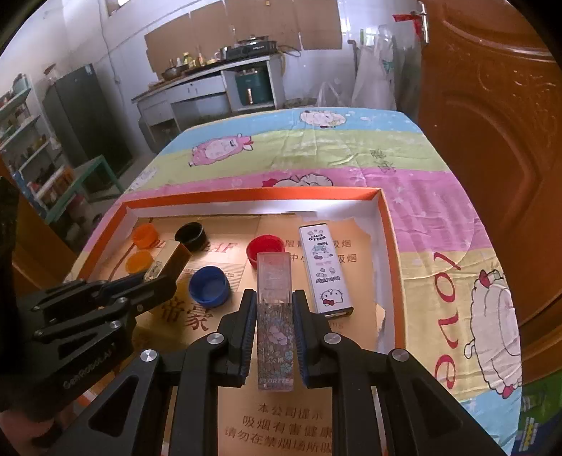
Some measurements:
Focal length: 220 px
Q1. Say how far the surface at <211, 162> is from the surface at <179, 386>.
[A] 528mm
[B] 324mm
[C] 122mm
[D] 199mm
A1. B

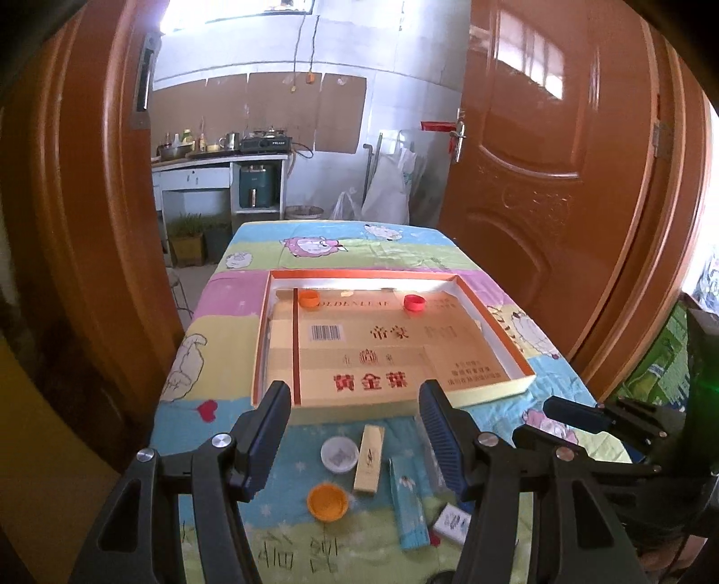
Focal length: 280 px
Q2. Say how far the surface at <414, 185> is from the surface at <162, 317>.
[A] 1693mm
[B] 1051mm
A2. A

